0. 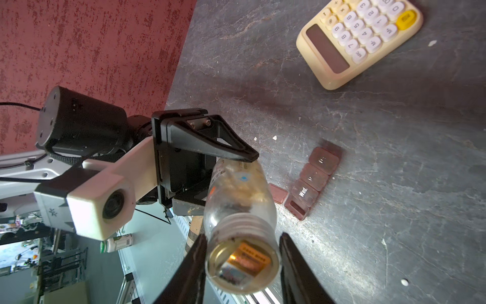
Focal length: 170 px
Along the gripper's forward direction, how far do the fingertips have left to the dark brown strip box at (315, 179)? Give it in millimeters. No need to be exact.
~156 mm
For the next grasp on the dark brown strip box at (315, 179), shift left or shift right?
right
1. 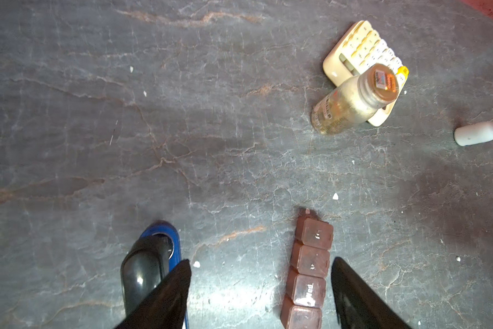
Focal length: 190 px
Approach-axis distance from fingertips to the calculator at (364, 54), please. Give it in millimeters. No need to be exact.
~262 mm
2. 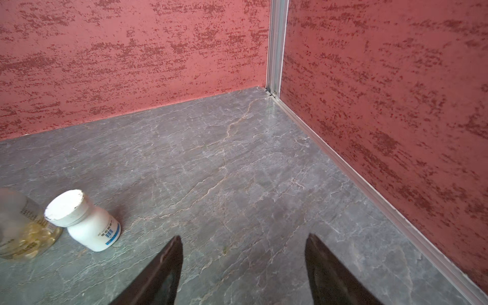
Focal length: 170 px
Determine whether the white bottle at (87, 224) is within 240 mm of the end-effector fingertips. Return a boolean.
true
